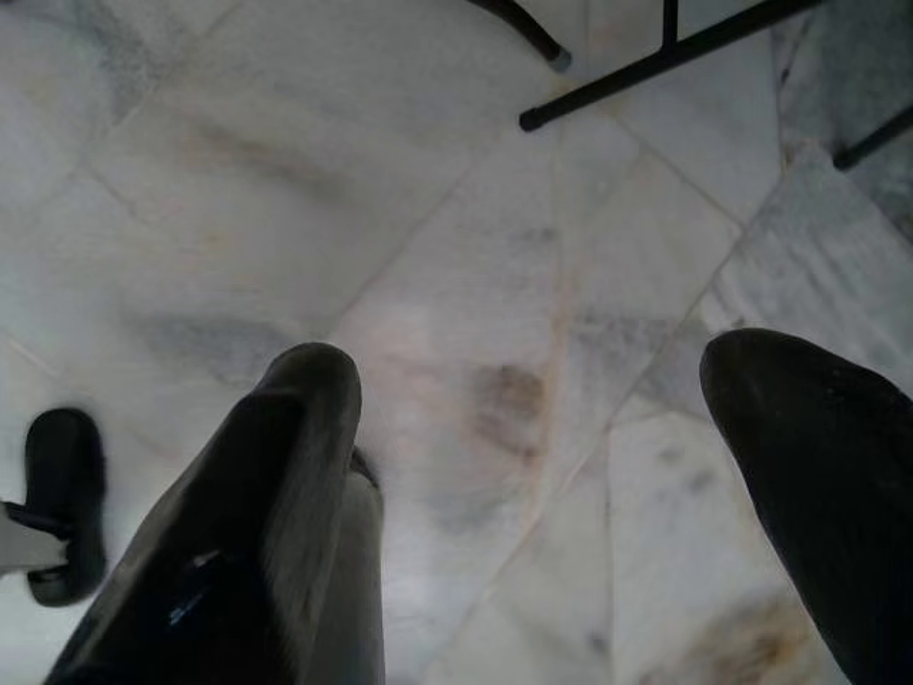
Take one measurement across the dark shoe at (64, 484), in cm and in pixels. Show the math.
Real size ≈ 19.1 cm
Opposite edges: (64, 408), (64, 605)
Size in pixels = 605 - 408 = 197 px
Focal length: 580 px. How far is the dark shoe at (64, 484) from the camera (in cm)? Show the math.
Distance from the camera = focal length × real size / size in pixels = 580 × 19.1 / 197 = 56.2 cm
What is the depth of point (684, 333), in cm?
70.9
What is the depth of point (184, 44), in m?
0.628
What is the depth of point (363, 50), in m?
0.653
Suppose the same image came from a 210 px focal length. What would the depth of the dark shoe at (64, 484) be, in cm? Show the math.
Distance from the camera = focal length × real size / size in pixels = 210 × 19.1 / 197 = 20.4 cm
